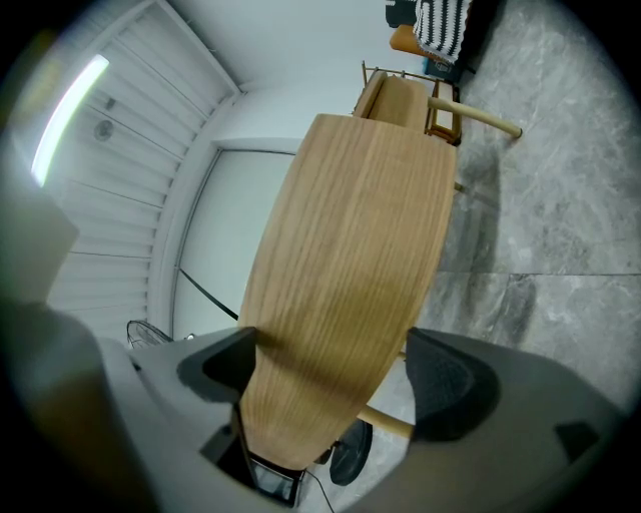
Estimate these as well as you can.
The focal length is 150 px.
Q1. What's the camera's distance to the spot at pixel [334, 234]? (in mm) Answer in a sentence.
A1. In camera coordinates, the spot at pixel [334, 234] has a depth of 80mm.

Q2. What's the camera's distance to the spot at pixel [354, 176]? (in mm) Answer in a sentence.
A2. In camera coordinates, the spot at pixel [354, 176] has a depth of 79mm.

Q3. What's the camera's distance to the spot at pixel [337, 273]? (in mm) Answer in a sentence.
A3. In camera coordinates, the spot at pixel [337, 273] has a depth of 77mm.

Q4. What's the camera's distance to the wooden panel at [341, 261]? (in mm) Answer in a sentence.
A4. In camera coordinates, the wooden panel at [341, 261] has a depth of 77mm.

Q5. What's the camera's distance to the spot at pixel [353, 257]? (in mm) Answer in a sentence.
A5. In camera coordinates, the spot at pixel [353, 257] has a depth of 76mm.

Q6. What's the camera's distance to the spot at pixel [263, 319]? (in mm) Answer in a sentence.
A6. In camera coordinates, the spot at pixel [263, 319] has a depth of 85mm.

